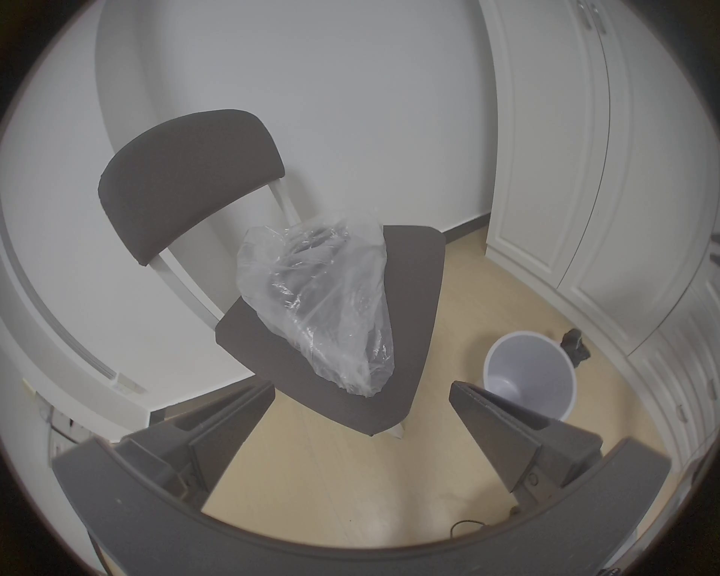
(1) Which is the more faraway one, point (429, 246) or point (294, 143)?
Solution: point (294, 143)
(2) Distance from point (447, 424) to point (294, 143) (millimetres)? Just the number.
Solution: 968
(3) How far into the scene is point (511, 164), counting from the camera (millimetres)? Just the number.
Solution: 526
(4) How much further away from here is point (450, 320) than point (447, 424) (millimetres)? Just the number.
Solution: 243
